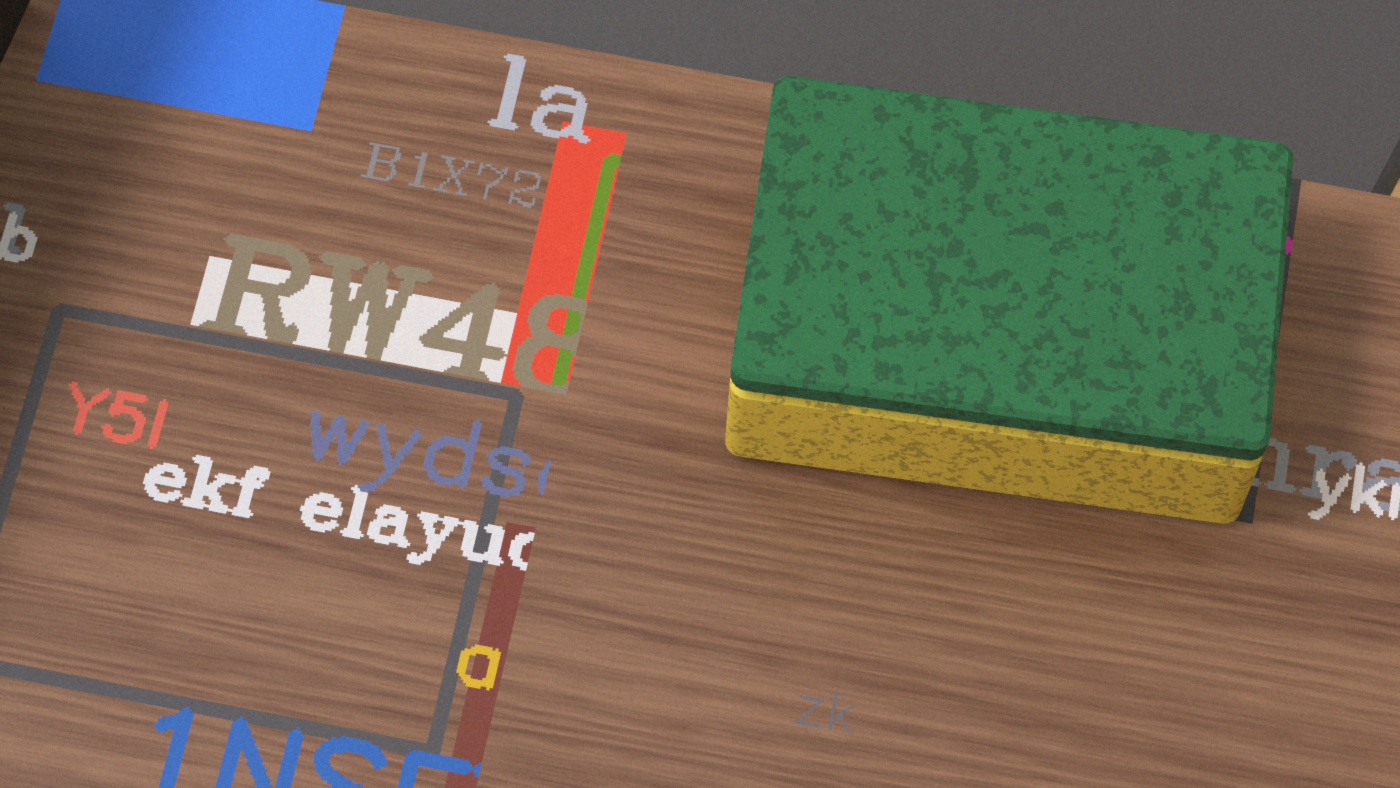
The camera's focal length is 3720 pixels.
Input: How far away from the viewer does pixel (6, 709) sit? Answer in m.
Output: 0.591m
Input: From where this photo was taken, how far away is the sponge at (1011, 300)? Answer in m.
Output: 0.589m
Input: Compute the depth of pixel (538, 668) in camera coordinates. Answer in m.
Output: 0.596m
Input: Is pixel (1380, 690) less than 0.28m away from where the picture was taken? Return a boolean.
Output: False
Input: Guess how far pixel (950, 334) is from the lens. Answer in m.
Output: 0.586m
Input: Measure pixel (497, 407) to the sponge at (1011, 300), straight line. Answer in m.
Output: 0.088m
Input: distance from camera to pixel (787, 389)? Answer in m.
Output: 0.584m
